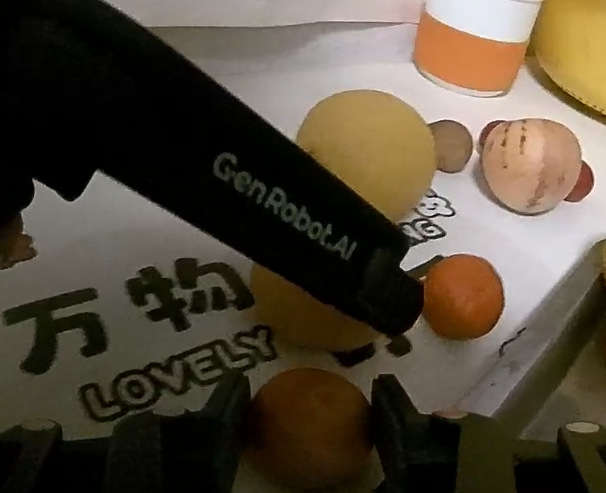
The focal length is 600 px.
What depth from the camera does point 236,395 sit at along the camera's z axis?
0.12 meters

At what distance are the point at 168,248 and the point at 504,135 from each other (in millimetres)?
159

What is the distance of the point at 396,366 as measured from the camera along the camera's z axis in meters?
0.20

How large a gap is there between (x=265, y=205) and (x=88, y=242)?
147mm

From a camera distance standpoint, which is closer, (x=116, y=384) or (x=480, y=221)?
(x=116, y=384)

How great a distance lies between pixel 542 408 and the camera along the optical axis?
7.30 inches

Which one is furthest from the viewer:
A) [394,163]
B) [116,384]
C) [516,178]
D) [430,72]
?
[430,72]

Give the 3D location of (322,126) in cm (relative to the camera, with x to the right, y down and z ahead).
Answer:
(0.7, -4.6, 22.8)

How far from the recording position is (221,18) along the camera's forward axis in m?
0.32

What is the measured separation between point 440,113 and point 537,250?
0.444 feet

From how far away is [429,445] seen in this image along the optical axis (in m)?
0.10

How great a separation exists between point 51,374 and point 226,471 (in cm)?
9.3

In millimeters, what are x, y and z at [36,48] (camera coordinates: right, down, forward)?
(-37, -27, 74)

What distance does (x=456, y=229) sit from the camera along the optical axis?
0.868ft

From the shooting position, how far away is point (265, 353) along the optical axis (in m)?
0.19

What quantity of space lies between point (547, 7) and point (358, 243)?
37.5 cm

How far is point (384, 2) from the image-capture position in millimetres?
389

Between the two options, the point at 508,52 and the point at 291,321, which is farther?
the point at 508,52

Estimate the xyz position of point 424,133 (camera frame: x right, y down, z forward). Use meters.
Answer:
(0.047, -0.044, 0.230)

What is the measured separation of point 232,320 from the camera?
200mm

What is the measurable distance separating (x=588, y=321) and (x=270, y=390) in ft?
0.48

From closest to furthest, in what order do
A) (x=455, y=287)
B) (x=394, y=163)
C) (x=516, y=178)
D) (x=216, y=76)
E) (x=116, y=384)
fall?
(x=116, y=384) < (x=455, y=287) < (x=394, y=163) < (x=516, y=178) < (x=216, y=76)

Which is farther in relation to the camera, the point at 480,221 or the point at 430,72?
the point at 430,72
